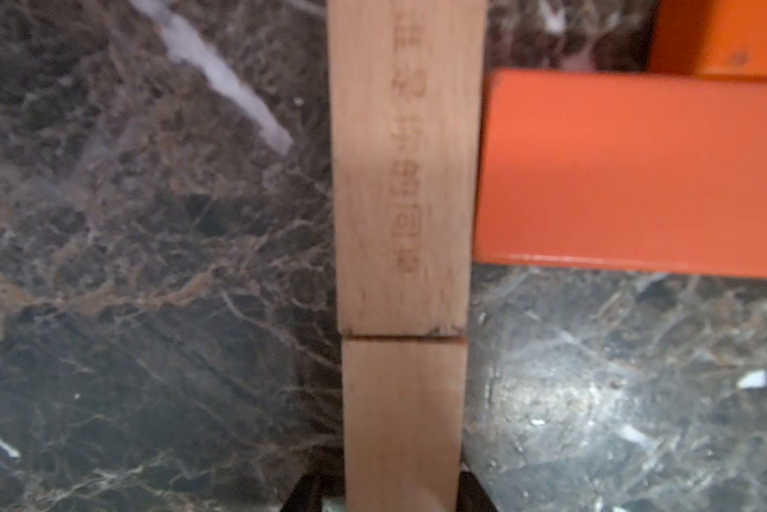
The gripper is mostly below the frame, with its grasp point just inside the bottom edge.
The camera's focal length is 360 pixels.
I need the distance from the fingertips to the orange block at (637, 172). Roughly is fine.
9cm
